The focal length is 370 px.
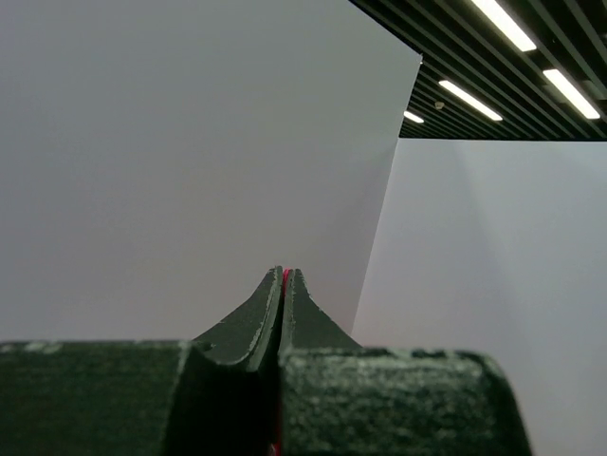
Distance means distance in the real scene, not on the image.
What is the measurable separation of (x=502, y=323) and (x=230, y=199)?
28.12 inches

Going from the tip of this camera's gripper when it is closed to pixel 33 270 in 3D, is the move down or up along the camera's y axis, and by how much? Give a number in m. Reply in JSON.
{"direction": "down", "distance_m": 0.053}

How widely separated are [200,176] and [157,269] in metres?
0.22

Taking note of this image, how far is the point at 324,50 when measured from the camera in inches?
35.46

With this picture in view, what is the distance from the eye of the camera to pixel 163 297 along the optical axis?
2.753 feet

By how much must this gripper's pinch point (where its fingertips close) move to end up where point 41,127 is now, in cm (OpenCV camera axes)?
(-43.9, -19.5, 47.9)

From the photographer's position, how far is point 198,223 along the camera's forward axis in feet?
2.75

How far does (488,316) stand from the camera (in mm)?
919

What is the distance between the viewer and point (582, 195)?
0.79 meters

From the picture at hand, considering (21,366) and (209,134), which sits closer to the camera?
(21,366)

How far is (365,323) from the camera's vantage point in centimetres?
121.4

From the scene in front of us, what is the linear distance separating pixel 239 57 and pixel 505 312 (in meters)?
0.85

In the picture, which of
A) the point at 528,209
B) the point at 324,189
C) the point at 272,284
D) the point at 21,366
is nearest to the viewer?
the point at 21,366

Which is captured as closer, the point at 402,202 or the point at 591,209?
the point at 591,209

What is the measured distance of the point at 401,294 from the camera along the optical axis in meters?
1.12

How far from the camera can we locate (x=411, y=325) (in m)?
1.09

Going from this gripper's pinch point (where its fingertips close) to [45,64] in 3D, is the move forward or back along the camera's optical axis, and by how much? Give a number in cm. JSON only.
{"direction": "forward", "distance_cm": 45.7}

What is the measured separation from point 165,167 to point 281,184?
11.24 inches

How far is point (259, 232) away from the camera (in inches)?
36.78

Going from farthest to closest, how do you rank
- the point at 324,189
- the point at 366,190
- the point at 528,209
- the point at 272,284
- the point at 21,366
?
the point at 366,190, the point at 324,189, the point at 528,209, the point at 272,284, the point at 21,366

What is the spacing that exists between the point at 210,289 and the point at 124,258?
213 millimetres

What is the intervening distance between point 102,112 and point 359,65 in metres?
0.64

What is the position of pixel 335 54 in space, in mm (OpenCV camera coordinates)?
(84, -440, 920)

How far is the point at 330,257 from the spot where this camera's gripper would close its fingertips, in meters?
0.96

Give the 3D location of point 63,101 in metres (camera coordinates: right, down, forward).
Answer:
(-0.410, -0.225, 0.634)

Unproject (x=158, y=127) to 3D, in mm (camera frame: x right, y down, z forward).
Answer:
(-282, -206, 733)
